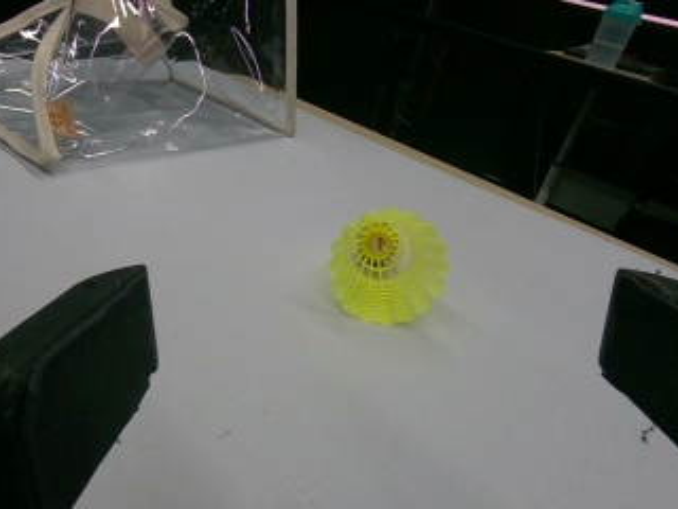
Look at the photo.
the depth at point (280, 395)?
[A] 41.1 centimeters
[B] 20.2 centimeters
B
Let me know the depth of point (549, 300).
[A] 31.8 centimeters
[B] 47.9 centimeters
A
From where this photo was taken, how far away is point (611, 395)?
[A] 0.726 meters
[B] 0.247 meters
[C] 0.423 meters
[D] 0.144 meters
B
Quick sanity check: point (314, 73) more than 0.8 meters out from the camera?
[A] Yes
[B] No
A
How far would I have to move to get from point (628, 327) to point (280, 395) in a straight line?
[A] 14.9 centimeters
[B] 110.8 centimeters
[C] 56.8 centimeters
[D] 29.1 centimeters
A
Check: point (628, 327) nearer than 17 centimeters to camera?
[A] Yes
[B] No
A
